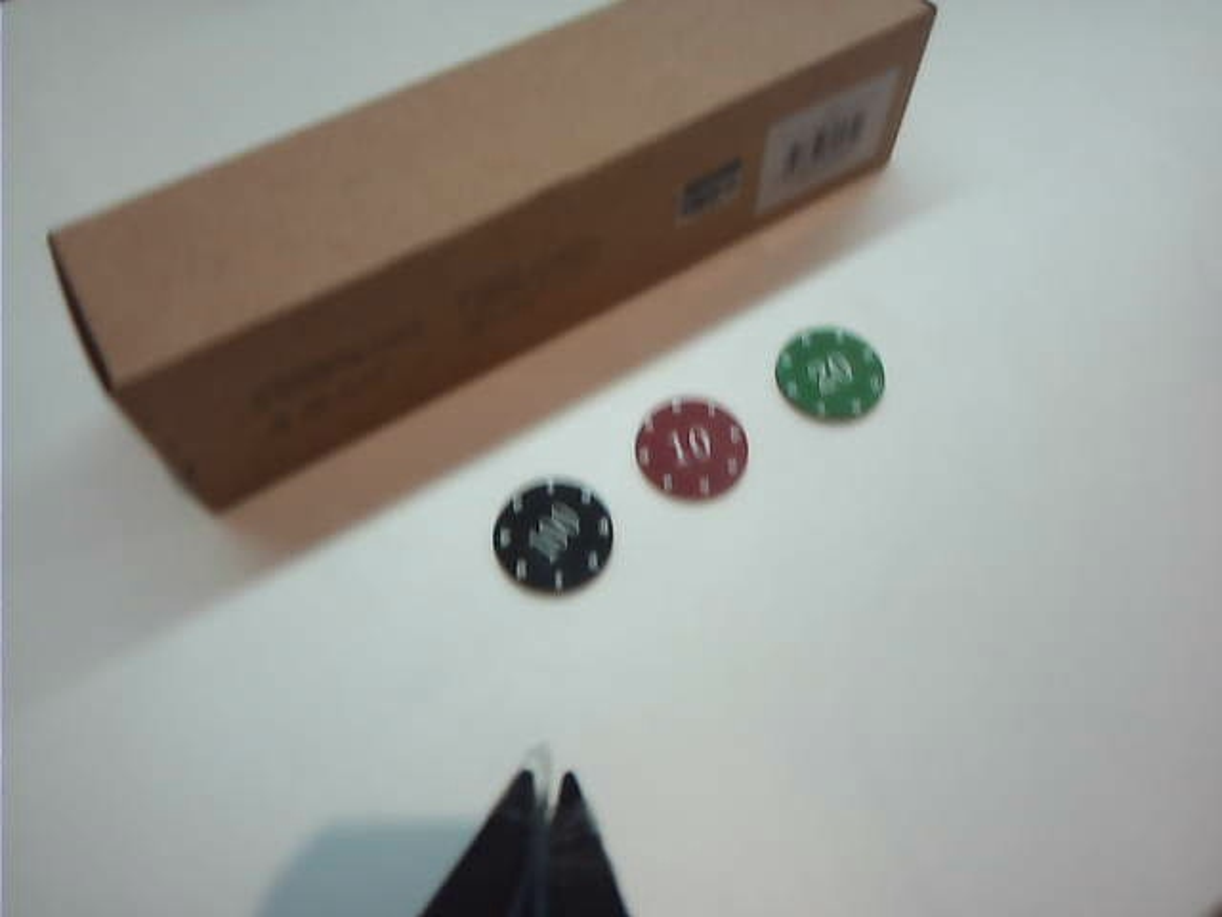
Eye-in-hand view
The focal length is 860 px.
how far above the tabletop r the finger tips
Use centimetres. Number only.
15.4
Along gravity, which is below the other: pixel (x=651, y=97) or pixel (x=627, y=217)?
pixel (x=627, y=217)
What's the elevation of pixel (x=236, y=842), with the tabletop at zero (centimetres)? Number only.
0.0
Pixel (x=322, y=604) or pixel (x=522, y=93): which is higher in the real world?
pixel (x=522, y=93)
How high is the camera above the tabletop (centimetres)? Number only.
25.6
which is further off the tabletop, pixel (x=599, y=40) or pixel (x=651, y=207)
pixel (x=599, y=40)
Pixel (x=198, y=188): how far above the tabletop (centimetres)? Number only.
6.6
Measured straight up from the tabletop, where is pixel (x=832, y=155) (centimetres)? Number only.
2.2
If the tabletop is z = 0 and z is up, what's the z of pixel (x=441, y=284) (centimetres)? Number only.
5.1
